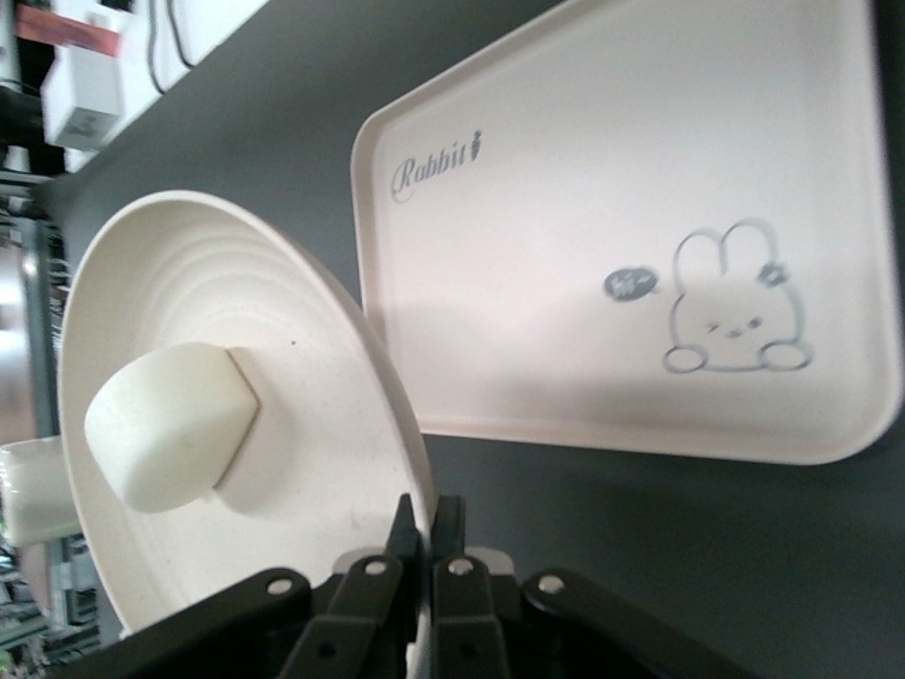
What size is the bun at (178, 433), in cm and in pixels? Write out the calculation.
True span ≈ 5.6 cm
Edge pixels: (133, 360), (213, 488)
Span in the image = √((213 − 133)² + (488 − 360)²) = 151 px
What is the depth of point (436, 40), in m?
0.351
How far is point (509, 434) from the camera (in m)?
0.326
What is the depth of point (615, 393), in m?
0.276
